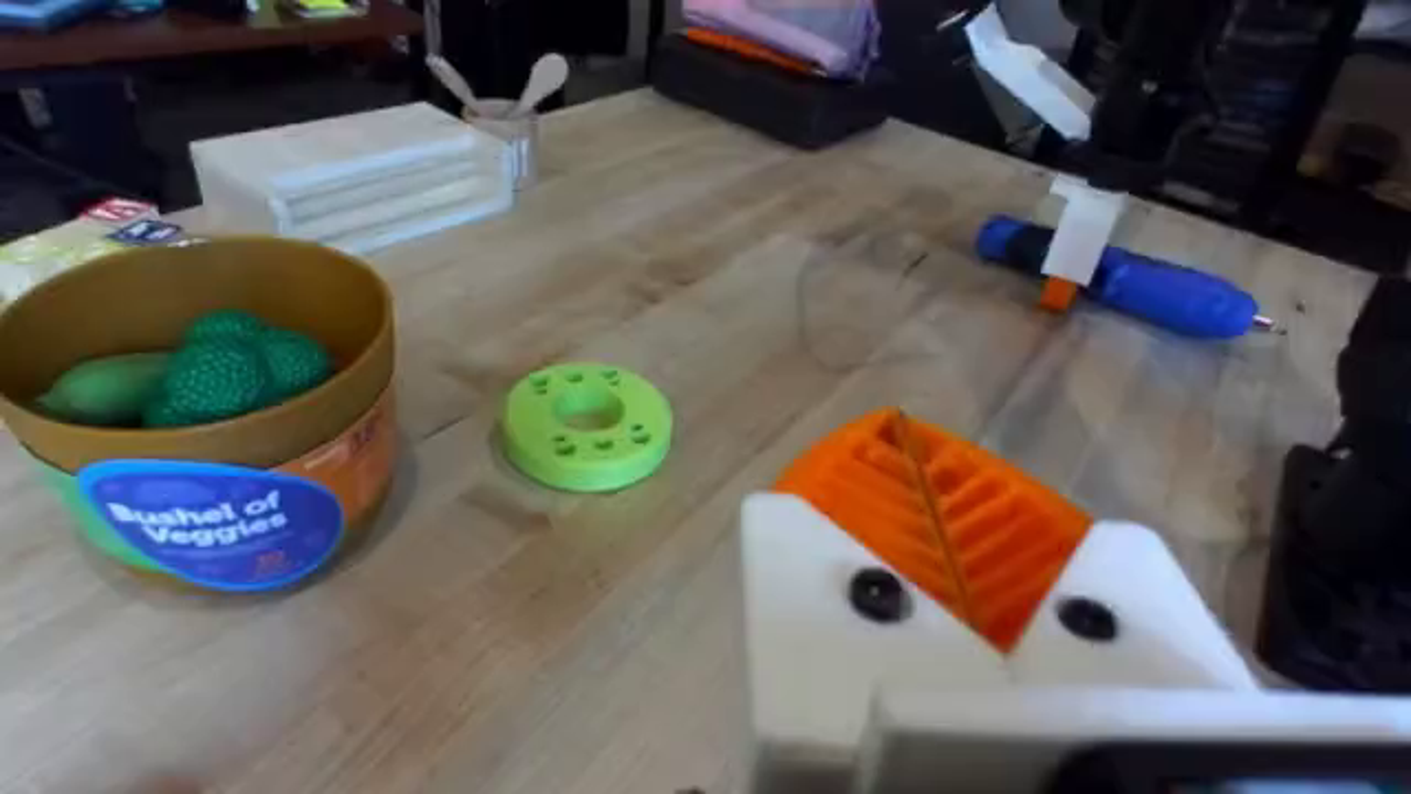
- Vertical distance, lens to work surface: 28.2 centimetres.
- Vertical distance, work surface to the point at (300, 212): 3.3 centimetres.
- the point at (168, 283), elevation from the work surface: 8.3 centimetres.
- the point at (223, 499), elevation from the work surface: 6.7 centimetres.
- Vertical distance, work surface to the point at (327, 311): 7.1 centimetres.
